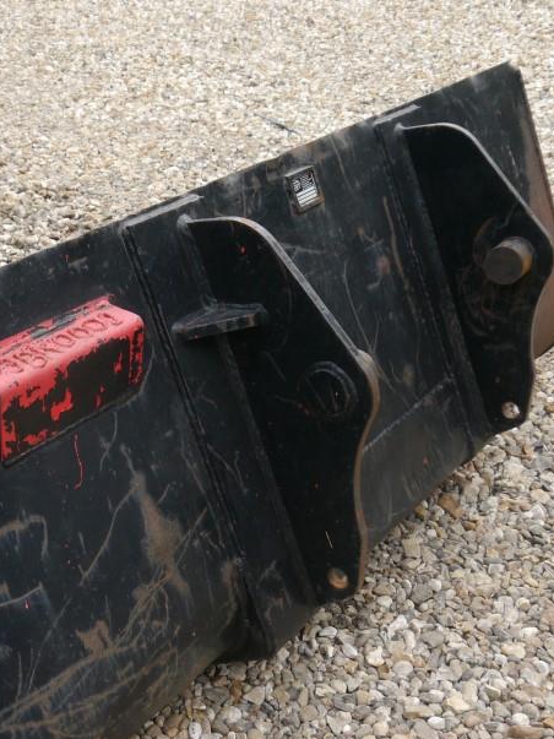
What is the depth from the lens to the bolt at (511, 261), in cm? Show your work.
Edge pixels: (481, 262), (533, 262)
Physical size across the view ~ 10.6 cm
Size in pixels = 533 - 481 = 52 px
Focal length ~ 1020 px
Distance from the camera = focal length * physical size / size in pixels = 1020 * 10.6 / 52 = 207.9 cm
